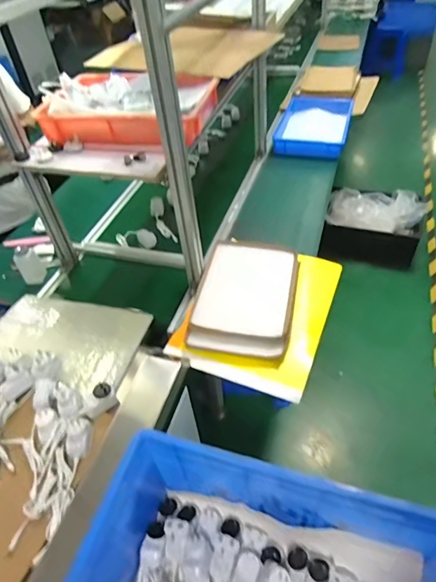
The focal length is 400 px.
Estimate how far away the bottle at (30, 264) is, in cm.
122.7
